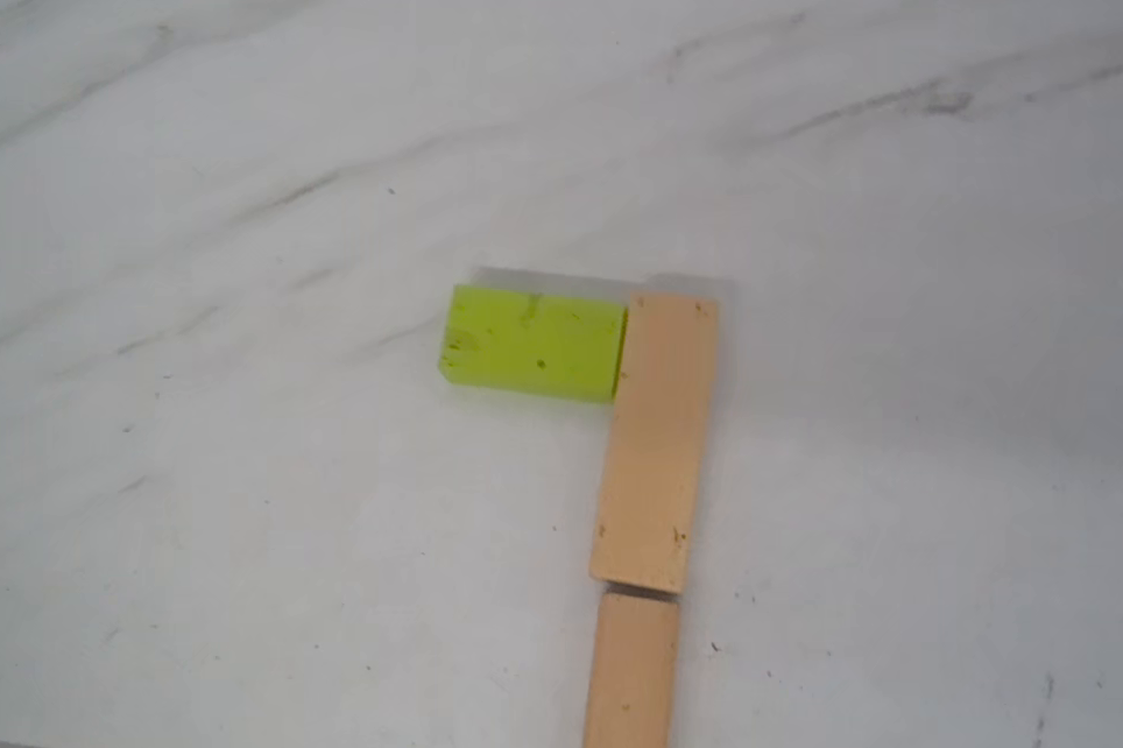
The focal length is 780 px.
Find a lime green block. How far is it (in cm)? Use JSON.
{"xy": [535, 343], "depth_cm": 25.7}
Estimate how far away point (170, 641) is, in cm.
27.7
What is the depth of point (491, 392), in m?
0.27
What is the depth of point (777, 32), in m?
0.28
